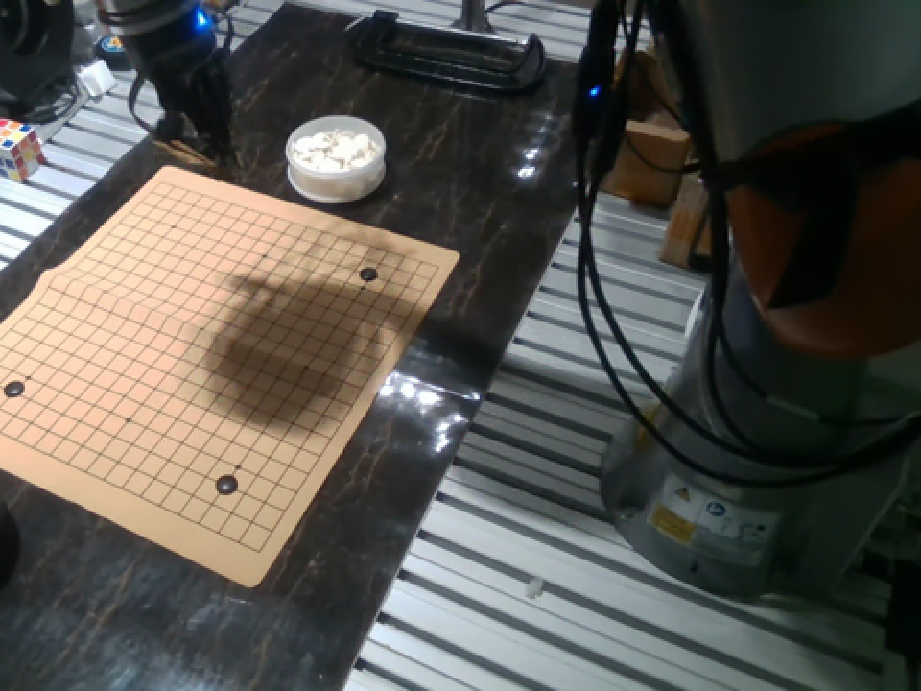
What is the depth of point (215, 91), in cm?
78.6
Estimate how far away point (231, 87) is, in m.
0.819
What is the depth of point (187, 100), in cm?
75.3
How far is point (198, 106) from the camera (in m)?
0.765
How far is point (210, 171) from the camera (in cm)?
82.3
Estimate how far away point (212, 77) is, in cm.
77.3
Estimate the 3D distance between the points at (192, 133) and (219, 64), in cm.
7.4
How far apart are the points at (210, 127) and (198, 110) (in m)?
0.019
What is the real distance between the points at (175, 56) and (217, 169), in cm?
12.8
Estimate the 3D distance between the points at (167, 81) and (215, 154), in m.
0.097
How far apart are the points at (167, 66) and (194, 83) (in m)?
0.046
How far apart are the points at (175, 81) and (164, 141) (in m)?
0.050
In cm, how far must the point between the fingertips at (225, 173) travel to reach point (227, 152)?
2.2
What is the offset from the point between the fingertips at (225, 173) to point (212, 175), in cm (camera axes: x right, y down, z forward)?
-1.0, 0.6, -1.9
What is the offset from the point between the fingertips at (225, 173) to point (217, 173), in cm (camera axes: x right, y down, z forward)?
-0.4, 0.5, -2.6
